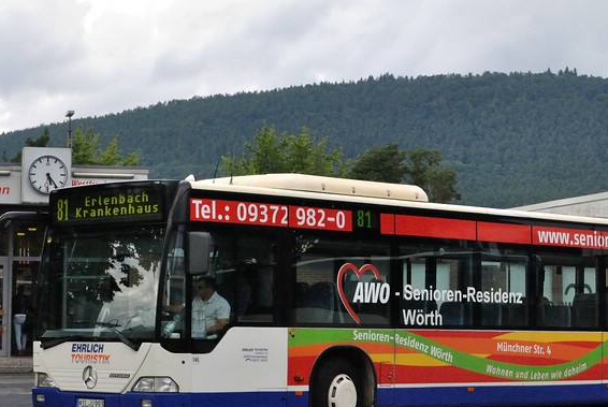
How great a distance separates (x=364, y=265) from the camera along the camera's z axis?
17.8m

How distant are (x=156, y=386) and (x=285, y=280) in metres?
2.16

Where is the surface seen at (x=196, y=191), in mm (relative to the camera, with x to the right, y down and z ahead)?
(-1216, -133, 15944)

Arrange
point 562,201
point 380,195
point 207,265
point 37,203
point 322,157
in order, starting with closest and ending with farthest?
point 207,265 → point 380,195 → point 37,203 → point 562,201 → point 322,157

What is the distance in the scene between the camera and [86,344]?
16050 millimetres

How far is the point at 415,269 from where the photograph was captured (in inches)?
725

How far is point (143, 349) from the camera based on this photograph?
1561cm

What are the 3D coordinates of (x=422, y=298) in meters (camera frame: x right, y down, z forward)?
(1.56, 1.24, 18.44)

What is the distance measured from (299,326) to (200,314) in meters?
1.48

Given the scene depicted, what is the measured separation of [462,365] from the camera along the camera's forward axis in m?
18.8

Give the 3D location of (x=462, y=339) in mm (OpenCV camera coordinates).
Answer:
(2126, 1831, 18871)

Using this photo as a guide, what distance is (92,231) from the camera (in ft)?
53.9

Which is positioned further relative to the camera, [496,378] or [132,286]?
[496,378]

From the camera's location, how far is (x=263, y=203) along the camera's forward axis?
16726 mm

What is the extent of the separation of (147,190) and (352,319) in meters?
3.22

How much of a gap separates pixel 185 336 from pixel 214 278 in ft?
2.64

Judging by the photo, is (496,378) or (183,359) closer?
(183,359)

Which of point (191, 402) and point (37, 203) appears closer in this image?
point (191, 402)

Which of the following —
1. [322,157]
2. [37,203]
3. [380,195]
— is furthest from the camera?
[322,157]

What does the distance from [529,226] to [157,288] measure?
648 cm

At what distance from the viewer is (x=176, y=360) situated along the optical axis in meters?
15.6

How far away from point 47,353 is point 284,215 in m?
3.20

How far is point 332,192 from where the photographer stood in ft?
58.9
